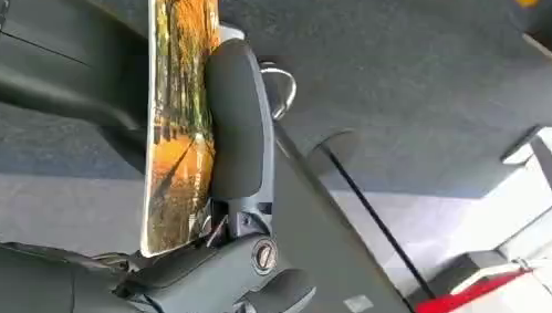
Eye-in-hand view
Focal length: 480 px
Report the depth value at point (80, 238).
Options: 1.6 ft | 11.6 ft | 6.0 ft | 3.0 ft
6.0 ft
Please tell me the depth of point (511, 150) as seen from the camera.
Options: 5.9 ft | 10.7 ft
10.7 ft
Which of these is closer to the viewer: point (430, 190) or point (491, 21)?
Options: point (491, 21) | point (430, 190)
point (491, 21)
